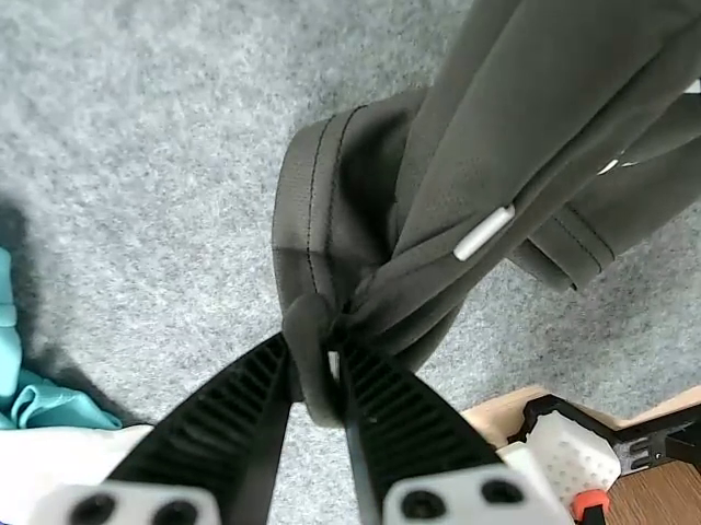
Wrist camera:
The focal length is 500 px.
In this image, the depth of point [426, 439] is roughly 9 centimetres.
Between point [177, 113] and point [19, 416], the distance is 14 centimetres.
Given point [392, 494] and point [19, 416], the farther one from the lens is point [19, 416].
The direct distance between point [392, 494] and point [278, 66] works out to 12 centimetres.
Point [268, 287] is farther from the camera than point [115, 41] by 5 centimetres.
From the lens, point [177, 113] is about 16 centimetres away.
